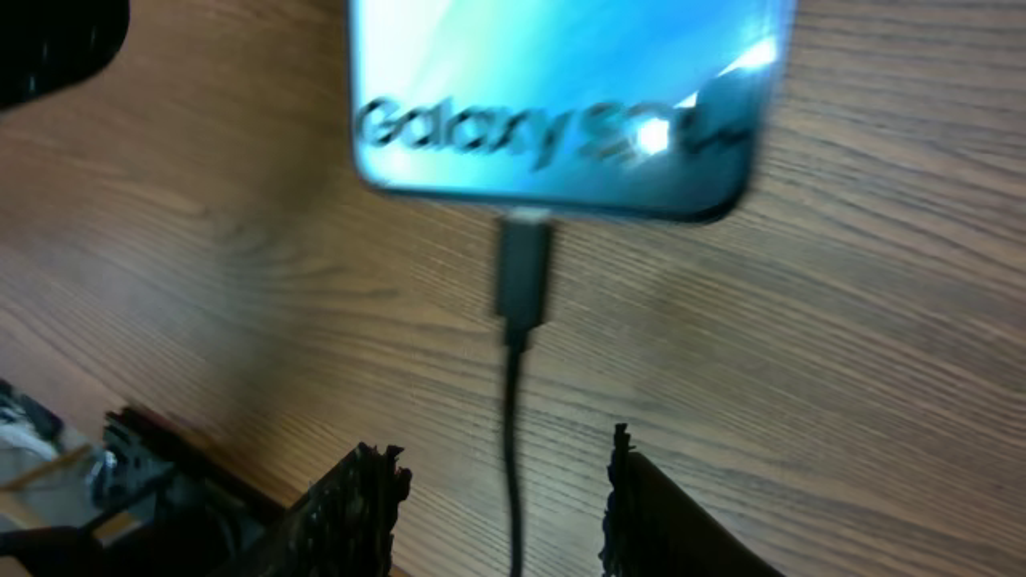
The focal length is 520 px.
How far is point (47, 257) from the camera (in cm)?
48.9
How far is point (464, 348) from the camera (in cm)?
33.0
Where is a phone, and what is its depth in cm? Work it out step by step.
Pixel: (568, 104)
Edge pixels: (353, 110), (765, 110)
Apparent size = 765 - 353 = 412 px
True size ~ 7.4 cm
Distance from the camera = focal length * true size / apparent size = 520 * 7.4 / 412 = 9.3 cm
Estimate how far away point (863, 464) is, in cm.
25.4
